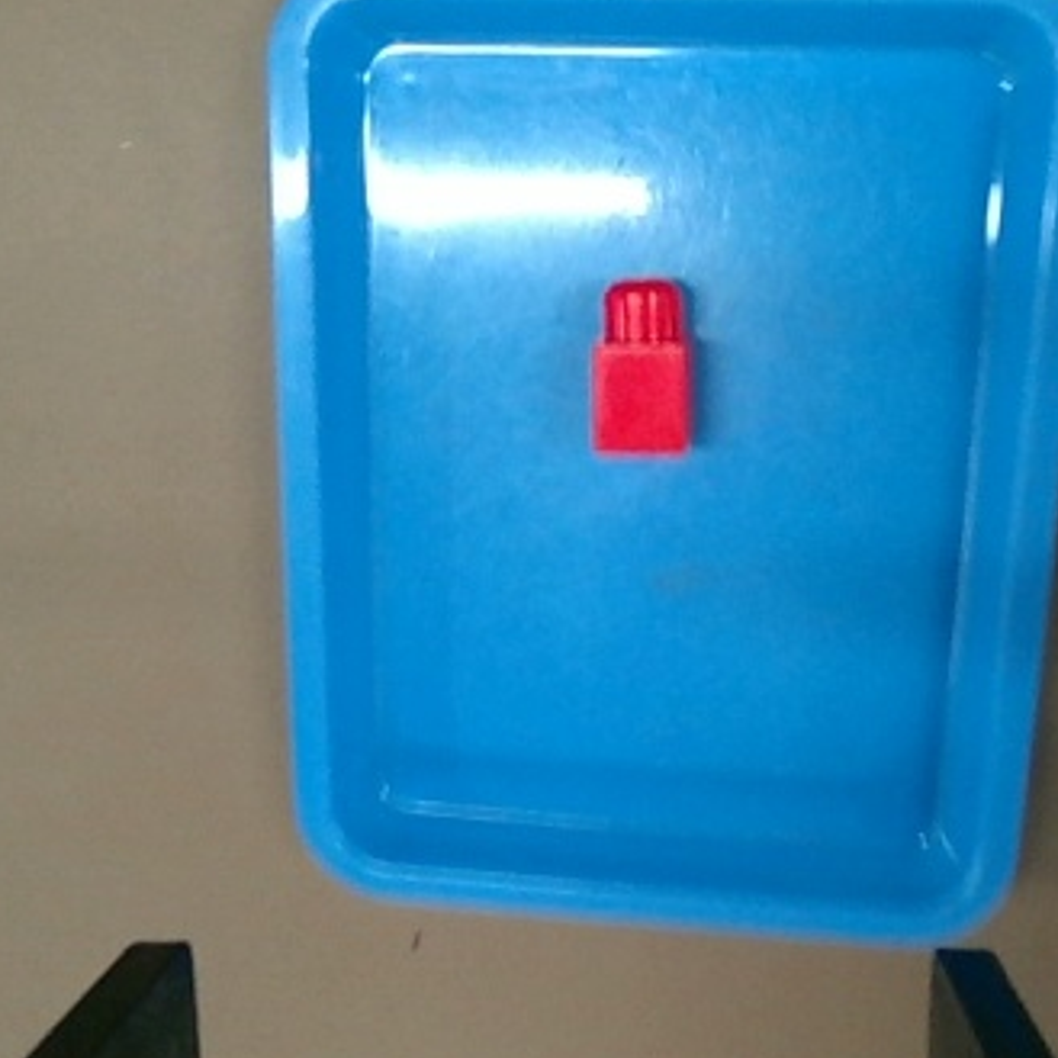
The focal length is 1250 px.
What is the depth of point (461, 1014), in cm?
51.3
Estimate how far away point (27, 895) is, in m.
0.52
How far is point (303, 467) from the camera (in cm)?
43.1
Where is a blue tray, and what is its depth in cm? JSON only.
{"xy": [316, 410], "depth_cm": 42.5}
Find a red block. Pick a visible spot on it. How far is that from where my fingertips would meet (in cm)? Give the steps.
Where the fingertips would meet: at (562, 1022), depth ~ 16.4 cm
Red block: at (638, 371), depth ~ 40.8 cm
Forward = object depth - fingertip depth = 40.8 - 16.4 = 24.4 cm
Right of the fingertips ~ 1.0 cm
Down from the fingertips ~ -12.1 cm
Total distance = sqrt(forward**2 + right**2 + down**2) = sqrt(24.4**2 + 1.0**2 + (-12.1)**2) = 27.3 cm
